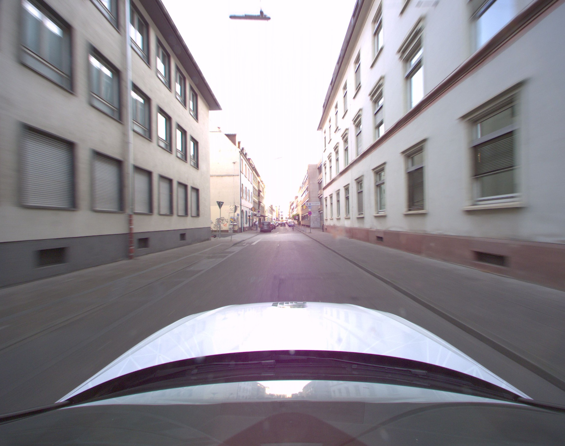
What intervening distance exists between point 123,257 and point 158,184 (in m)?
4.01

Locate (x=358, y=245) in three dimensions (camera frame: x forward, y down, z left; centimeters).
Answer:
(1188, 132, -407)

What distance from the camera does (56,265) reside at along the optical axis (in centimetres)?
583

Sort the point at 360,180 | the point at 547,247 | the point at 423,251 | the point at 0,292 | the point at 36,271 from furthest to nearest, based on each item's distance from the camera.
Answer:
the point at 360,180
the point at 423,251
the point at 36,271
the point at 0,292
the point at 547,247

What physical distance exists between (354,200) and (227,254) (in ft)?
33.3

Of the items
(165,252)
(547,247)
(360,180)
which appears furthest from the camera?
(360,180)

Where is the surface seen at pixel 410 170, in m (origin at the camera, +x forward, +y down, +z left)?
(8.87, -2.11, -5.22)

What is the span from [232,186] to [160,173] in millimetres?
19098

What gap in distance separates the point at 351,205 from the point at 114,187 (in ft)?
47.1

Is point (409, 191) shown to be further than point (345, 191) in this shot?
No

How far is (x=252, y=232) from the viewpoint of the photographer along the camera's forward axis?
32444 millimetres

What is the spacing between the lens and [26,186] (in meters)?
5.20

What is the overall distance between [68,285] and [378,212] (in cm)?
1291

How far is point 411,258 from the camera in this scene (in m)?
7.55

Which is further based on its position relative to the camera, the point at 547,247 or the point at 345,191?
the point at 345,191

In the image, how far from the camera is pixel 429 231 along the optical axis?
302 inches

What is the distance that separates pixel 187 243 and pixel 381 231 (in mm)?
11737

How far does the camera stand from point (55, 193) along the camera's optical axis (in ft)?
19.6

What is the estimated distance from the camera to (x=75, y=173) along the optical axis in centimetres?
644

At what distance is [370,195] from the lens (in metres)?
12.8

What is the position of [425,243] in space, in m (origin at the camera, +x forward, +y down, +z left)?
(7.82, 0.80, -5.14)

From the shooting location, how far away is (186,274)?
662 centimetres

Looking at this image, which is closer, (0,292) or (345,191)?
(0,292)
